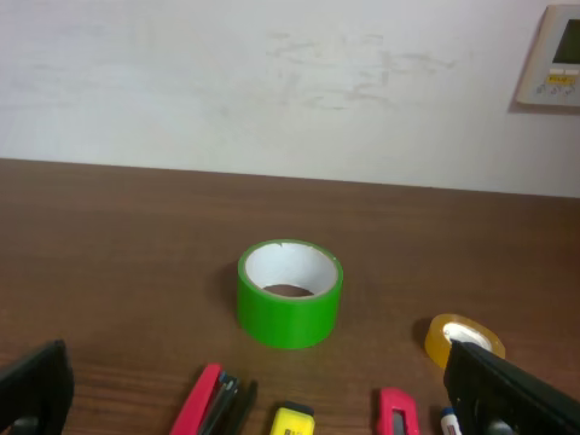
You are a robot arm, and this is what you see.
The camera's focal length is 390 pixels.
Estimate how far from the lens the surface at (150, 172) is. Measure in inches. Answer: approximately 23.9 in
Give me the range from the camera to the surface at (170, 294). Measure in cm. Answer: approximately 36.4 cm
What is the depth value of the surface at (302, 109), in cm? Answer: approximately 58.5 cm
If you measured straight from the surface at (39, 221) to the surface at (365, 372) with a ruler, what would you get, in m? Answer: approximately 0.404 m
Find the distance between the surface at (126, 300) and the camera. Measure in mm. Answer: approximately 350 mm
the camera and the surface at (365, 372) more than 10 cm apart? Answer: yep
